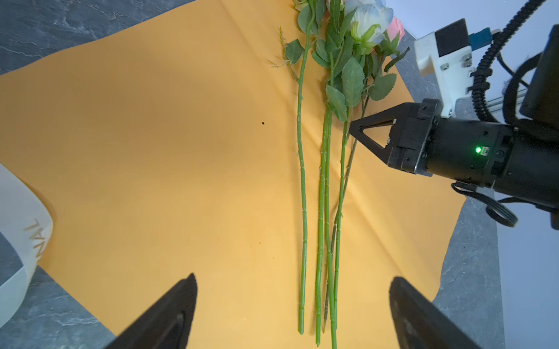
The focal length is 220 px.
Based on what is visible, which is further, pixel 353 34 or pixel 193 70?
pixel 353 34

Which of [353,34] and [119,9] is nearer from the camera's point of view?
[119,9]

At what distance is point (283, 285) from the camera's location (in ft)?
0.873

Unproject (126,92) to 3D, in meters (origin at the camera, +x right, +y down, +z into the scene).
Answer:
(-0.150, -0.076, 0.217)

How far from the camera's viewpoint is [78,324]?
7.24 inches

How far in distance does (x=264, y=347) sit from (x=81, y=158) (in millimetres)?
255

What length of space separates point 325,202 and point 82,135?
273 mm

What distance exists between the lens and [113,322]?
193 mm

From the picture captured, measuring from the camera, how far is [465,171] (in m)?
0.187

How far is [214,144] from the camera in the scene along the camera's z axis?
0.249m

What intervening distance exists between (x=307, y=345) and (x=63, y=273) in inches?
10.14

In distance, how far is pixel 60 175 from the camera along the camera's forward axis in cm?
18.9

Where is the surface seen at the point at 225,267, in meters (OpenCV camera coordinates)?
(-0.058, 0.093, 0.239)

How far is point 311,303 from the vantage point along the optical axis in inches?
11.02

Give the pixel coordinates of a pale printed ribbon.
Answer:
(28,222)

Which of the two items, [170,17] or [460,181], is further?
[170,17]

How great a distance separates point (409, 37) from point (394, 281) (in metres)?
0.571

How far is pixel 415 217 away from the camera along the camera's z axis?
40.0 cm
